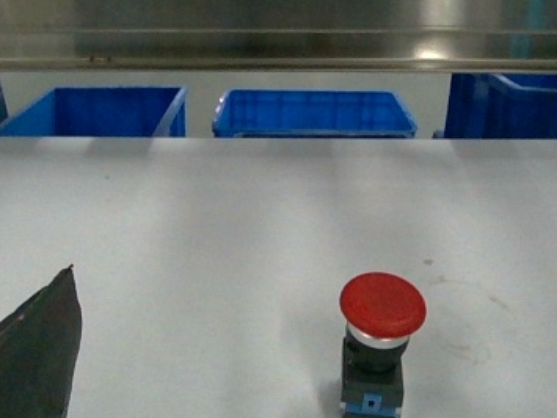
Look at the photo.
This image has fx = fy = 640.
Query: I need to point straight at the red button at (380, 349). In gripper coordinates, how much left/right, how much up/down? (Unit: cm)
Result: right: 3.9 / down: 14.3
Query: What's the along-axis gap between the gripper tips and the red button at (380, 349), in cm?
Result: 12.7
